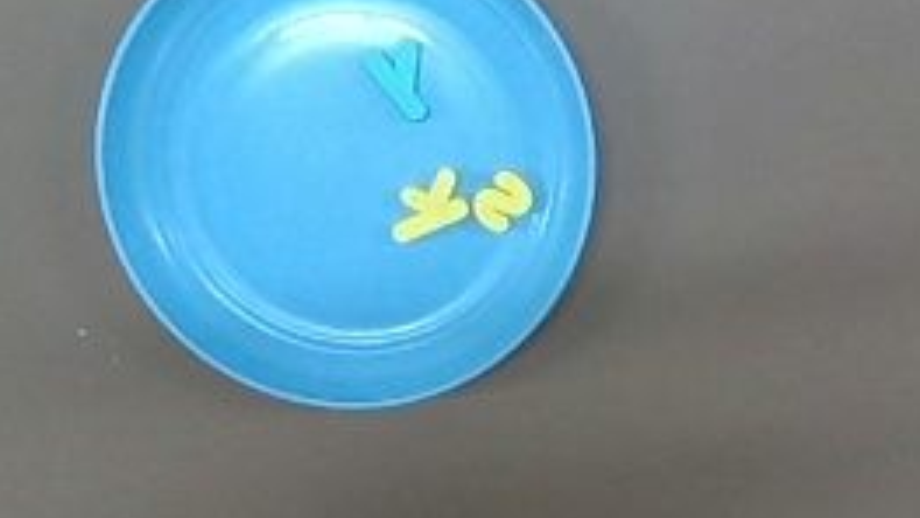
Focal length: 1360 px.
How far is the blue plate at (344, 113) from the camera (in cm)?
54.3
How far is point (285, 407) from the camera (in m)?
0.58
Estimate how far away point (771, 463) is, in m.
0.60
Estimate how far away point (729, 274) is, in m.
0.58
